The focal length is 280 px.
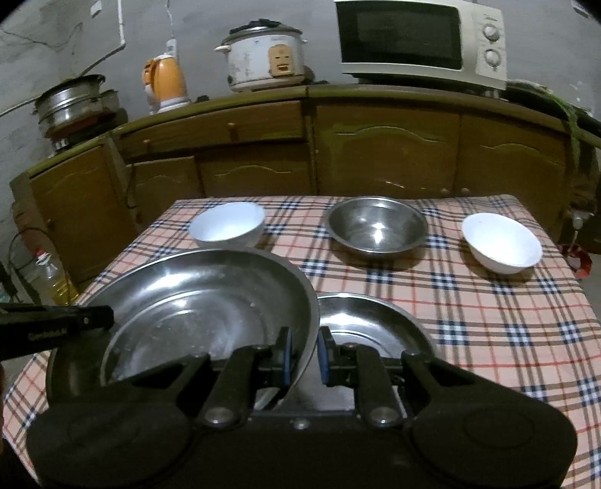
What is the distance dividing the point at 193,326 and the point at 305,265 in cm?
26.8

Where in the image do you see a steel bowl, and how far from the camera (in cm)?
(376, 227), 49.8 cm

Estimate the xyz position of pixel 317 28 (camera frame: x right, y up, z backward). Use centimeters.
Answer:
(7.0, 89.8, -91.6)

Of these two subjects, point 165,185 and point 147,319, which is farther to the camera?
point 165,185

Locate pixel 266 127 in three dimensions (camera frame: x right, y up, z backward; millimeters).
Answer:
(-91, 314, -712)

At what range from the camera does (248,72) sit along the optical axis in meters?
0.783

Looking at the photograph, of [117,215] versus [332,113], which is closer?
[332,113]

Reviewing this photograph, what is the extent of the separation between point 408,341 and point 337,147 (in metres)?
0.561

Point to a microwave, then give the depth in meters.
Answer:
(414, 40), 0.551 meters

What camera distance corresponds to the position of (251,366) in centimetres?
7.9

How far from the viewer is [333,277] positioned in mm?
412

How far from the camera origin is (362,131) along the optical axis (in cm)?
66.8

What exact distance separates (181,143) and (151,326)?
779 millimetres

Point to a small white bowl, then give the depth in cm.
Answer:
(503, 242), 41.3 cm

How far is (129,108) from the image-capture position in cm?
133.6

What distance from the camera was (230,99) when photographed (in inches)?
27.92

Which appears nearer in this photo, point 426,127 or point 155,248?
point 155,248

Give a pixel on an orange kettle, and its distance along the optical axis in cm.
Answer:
[165,82], 83.9 cm

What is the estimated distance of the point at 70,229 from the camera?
0.913 metres

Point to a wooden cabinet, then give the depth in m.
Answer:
[376,151], 0.683 m

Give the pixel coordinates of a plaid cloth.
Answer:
(490, 322)

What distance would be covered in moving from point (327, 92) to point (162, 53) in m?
1.122

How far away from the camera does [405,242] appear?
1.466ft
